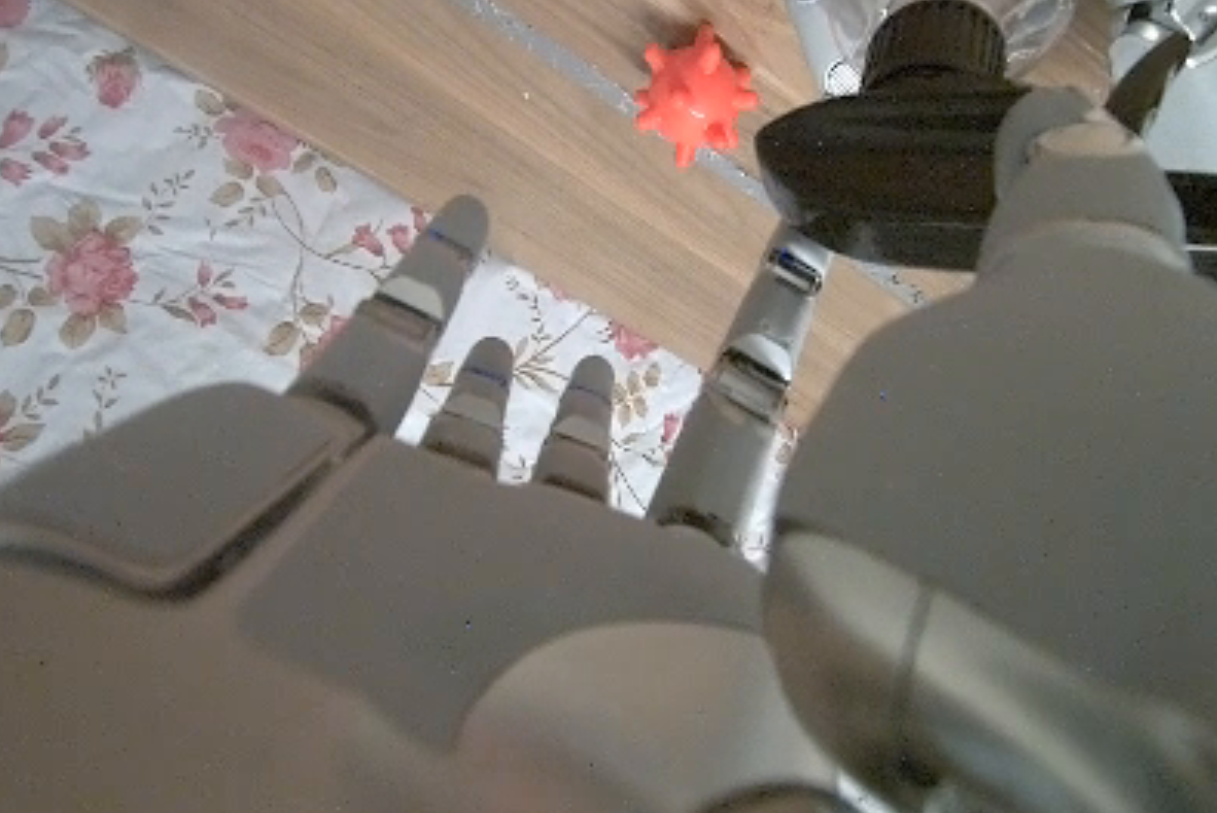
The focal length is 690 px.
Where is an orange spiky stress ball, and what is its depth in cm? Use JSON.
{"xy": [693, 100], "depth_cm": 35.5}
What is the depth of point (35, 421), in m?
0.482
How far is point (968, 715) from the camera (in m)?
0.044
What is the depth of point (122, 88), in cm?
55.0
